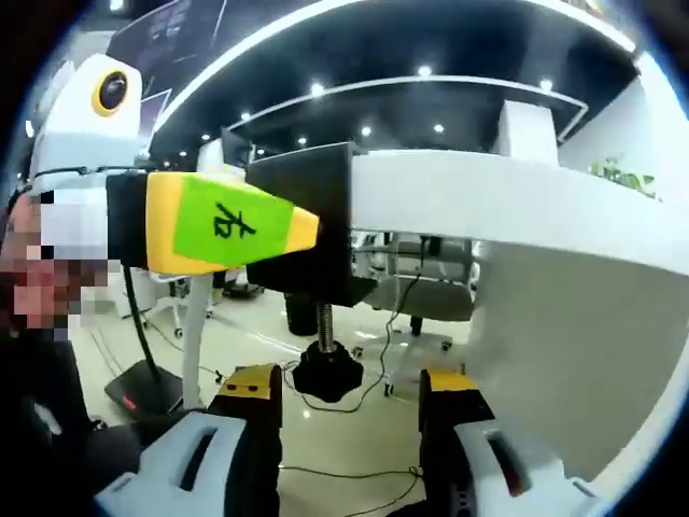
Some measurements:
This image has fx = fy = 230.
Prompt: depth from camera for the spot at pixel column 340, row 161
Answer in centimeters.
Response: Somewhere near 6.7 cm.

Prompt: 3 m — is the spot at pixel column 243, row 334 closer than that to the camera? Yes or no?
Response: Yes

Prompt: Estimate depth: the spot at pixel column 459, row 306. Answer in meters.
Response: Roughly 0.882 m from the viewpoint.

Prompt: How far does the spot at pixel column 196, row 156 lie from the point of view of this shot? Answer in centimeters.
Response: 396.8 cm, roughly.

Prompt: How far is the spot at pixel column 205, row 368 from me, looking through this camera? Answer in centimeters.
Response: About 88.1 cm from the camera.

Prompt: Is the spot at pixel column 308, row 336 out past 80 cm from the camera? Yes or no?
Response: Yes

